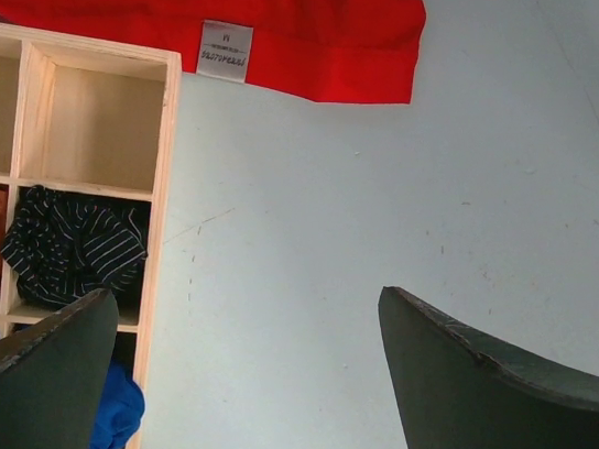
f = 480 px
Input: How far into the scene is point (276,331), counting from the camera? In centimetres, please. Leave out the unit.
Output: 33.2
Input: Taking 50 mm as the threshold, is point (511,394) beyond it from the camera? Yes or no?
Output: Yes.
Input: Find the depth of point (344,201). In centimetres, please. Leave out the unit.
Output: 33.6
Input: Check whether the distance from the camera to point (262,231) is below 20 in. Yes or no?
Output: Yes.
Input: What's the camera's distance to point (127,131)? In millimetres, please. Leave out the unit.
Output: 296
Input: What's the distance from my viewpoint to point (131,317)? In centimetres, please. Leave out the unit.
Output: 26.6
